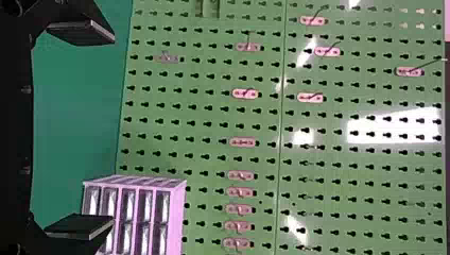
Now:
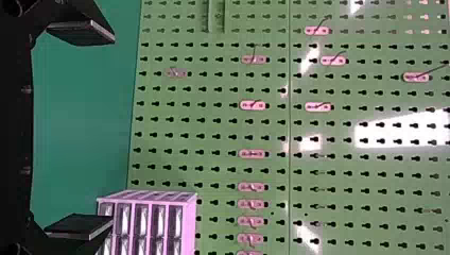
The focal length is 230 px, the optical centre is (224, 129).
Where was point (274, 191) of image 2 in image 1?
[263, 180]
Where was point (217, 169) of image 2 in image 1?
[206, 157]
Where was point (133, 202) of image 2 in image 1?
[120, 187]
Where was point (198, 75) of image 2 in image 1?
[191, 61]
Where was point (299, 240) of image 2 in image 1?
[286, 229]
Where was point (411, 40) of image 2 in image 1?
[405, 34]
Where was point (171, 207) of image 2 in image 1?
[158, 193]
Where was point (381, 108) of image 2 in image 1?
[373, 102]
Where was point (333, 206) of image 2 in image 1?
[321, 197]
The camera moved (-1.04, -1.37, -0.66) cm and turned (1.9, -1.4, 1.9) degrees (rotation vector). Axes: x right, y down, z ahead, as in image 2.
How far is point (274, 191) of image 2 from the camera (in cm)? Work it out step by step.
Same point in image 1: (263, 180)
Lens distortion: small
Without the rotation = (263, 180) rotated by (-1.9, 1.4, -1.9) degrees = (271, 187)
Shift in y = 187 − 191 = -4 px, too small to triangulate
Depth ≈ 69.0 cm
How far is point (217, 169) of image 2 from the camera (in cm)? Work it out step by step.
Same point in image 1: (206, 157)
Lens distortion: small
Without the rotation = (206, 157) rotated by (-1.9, 1.4, -1.9) degrees = (213, 165)
Shift in x = 213 − 217 = -4 px, too small to triangulate
Depth ≈ 72.4 cm
